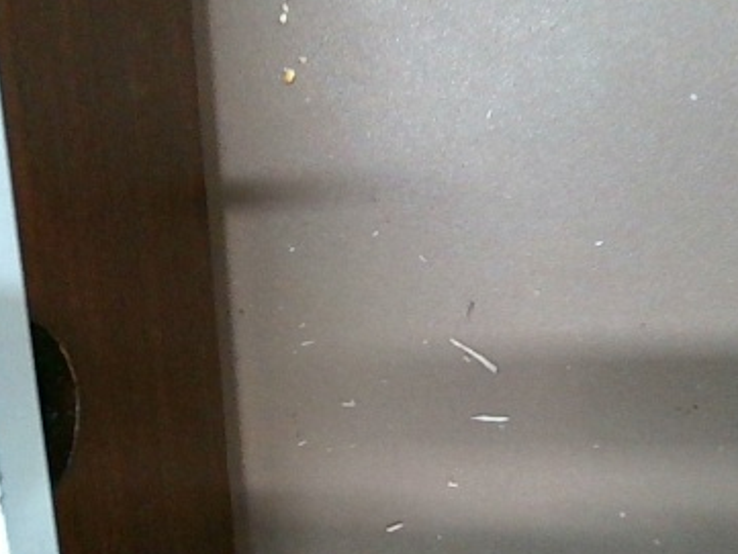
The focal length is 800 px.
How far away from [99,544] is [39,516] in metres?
0.06

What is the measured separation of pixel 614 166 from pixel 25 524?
18.5 centimetres

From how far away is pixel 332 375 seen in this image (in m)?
0.26

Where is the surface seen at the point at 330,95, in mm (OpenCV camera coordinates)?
(-12, -56, 250)

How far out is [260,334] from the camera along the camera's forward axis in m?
0.27

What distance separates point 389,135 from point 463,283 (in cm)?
5.1

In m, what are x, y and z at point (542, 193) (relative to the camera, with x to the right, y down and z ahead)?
(0.051, -0.024, 0.240)

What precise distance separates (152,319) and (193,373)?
0.100 ft

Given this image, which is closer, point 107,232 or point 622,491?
point 107,232

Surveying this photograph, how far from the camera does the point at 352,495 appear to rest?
0.27 metres

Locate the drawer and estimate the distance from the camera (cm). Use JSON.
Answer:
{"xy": [111, 303], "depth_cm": 19.0}

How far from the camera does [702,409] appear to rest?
238mm

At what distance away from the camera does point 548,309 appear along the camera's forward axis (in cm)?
24.4

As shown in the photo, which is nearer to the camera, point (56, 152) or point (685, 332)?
point (56, 152)

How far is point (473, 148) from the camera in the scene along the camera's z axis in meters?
0.24

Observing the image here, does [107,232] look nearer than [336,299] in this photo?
Yes

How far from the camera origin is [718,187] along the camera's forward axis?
0.754ft

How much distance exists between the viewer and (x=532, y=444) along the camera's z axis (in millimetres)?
250
